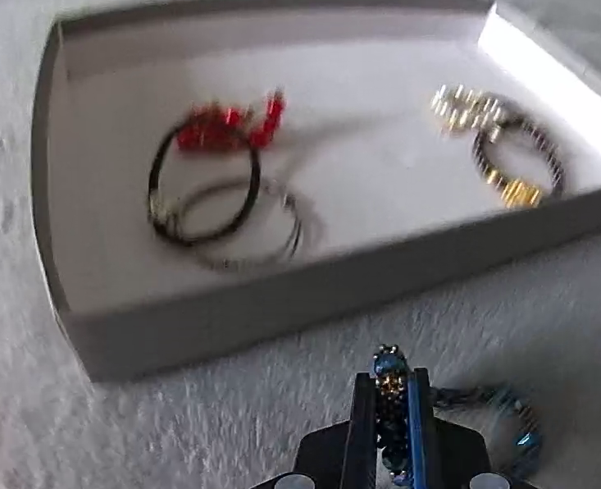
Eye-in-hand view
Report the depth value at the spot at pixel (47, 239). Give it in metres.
0.131 m
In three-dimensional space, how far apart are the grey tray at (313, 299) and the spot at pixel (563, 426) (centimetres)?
9.2 cm
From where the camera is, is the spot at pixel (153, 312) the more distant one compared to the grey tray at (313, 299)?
no
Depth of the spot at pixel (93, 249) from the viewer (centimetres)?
17.0 cm
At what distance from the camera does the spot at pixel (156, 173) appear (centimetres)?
18.0 cm
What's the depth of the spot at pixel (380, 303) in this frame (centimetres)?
16.9 cm
